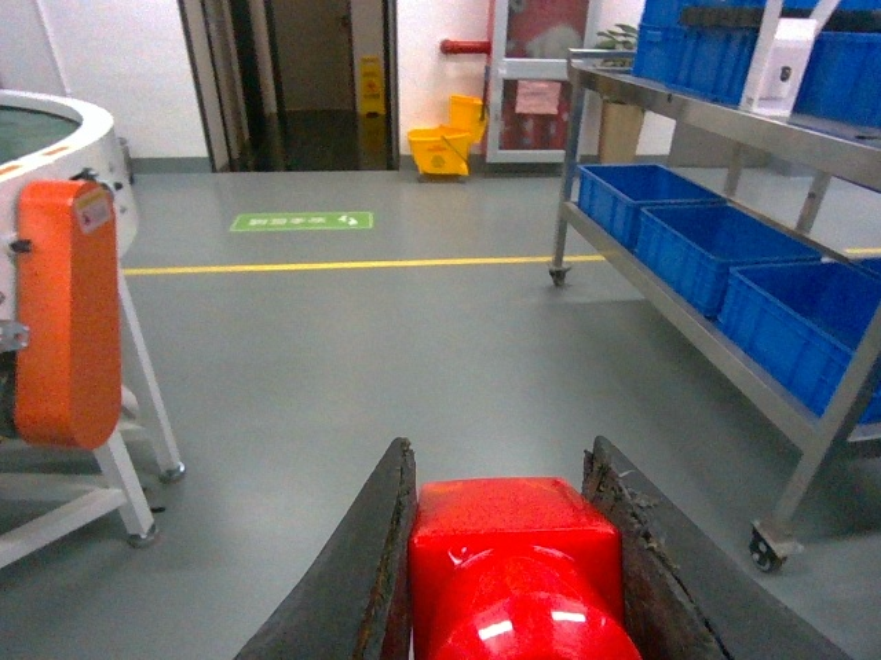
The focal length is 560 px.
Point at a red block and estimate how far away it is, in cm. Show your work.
Location: (516, 564)
Endpoints: (410, 568), (621, 568)
Span in the image = 621 − 410 = 211 px
True span ≈ 3.1 cm
Distance from the camera = focal length × true span ÷ span in the image = 560 × 3.1 ÷ 211 = 8.2 cm
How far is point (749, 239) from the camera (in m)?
1.700
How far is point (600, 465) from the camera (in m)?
0.093
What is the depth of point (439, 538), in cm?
7.9
